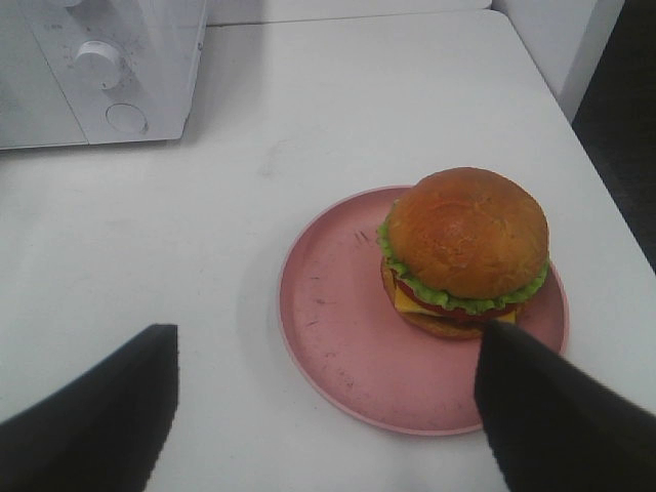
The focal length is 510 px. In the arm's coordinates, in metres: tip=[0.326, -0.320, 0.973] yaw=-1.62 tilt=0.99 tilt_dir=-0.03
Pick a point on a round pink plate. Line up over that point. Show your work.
Round pink plate: pixel (338, 337)
Spot straight below the gripper: below the image
Offset right in the image ≈ 0.007 m
Offset up in the image ≈ 0.108 m
Image right, in the arm's axes = (cos(yaw), sin(yaw)) = (cos(-1.62), sin(-1.62)) = (-0.049, -0.999)
Image up, in the arm's axes = (-sin(yaw), cos(yaw)) = (0.999, -0.049)
Move = offset right · image right + offset up · image up = 0.007 · (-0.049, -0.999) + 0.108 · (0.999, -0.049) = (0.108, -0.012) m
Goal = tip + move = (0.326, -0.320) + (0.108, -0.012) = (0.434, -0.332) m
Distance to move = √(0.108² + (-0.012)²) = 0.109 m
Already lined up (within 0.02 m)? 0.109 ≥ 0.02, so no
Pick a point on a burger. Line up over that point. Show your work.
Burger: pixel (466, 247)
Spot straight below the gripper: below the image
Offset right in the image ≈ 0.087 m
Offset up in the image ≈ 0.129 m
Image right, in the arm's axes = (cos(yaw), sin(yaw)) = (cos(-1.62), sin(-1.62)) = (-0.049, -0.999)
Image up, in the arm's axes = (-sin(yaw), cos(yaw)) = (0.999, -0.049)
Move = offset right · image right + offset up · image up = 0.087 · (-0.049, -0.999) + 0.129 · (0.999, -0.049) = (0.125, -0.093) m
Goal = tip + move = (0.326, -0.320) + (0.125, -0.093) = (0.451, -0.413) m
Distance to move = √(0.125² + (-0.093)²) = 0.156 m
Already lined up (within 0.02 m)? 0.156 ≥ 0.02, so no
